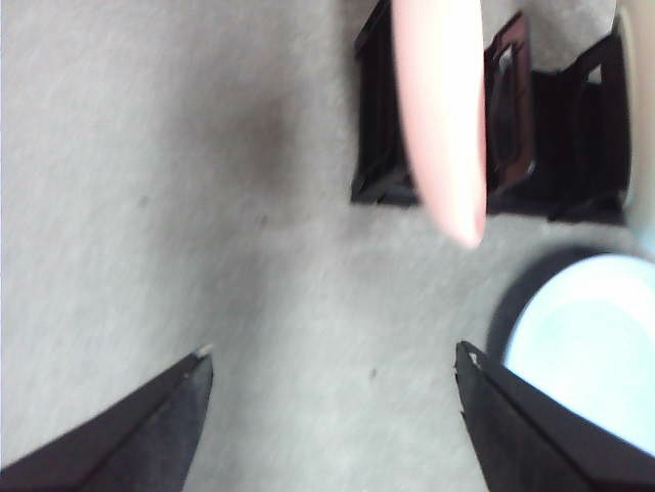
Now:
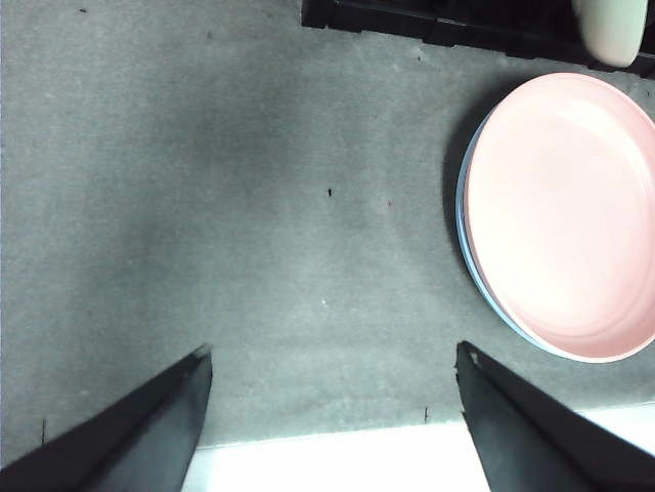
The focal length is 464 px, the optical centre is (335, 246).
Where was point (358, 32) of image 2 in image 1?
[406, 206]
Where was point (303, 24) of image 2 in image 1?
[352, 201]
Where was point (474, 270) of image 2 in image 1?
hidden
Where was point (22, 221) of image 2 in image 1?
[70, 423]
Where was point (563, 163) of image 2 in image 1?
[604, 335]
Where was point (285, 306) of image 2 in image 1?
out of view
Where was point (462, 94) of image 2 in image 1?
[504, 264]
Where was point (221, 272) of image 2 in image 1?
[263, 467]
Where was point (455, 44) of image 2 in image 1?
[499, 214]
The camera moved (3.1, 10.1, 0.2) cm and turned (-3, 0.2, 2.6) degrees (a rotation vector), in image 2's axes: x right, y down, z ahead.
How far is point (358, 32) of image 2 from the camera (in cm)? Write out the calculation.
In image 1: (406, 206)
Lens distortion: small
With the camera's turn undone = (406, 206) rotated by (3, -0.2, -2.6) degrees = (402, 178)
Shift in y = 178 - 32 = 146 px
Pixels from centre = 178 - 246 = -68 px
Depth = (focal length × move down - pixels from centre × move ahead) / shift = (464 × 10.1 - (-68) × 0.2) / 146 = (4686.4 - (-13.6)) / 146 = 4700 / 146 = 32.2 cm
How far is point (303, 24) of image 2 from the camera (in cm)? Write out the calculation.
In image 1: (352, 201)
Lens distortion: small
With the camera's turn undone = (352, 201) rotated by (3, -0.2, -2.6) degrees = (348, 176)
Shift in y = 176 - 24 = 152 px
Pixels from centre = 176 - 246 = -70 px
Depth = (focal length × move down - pixels from centre × move ahead) / shift = (464 × 10.1 - (-70) × 0.2) / 152 = (4686.4 - (-14)) / 152 = 4700.4 / 152 = 30.9 cm
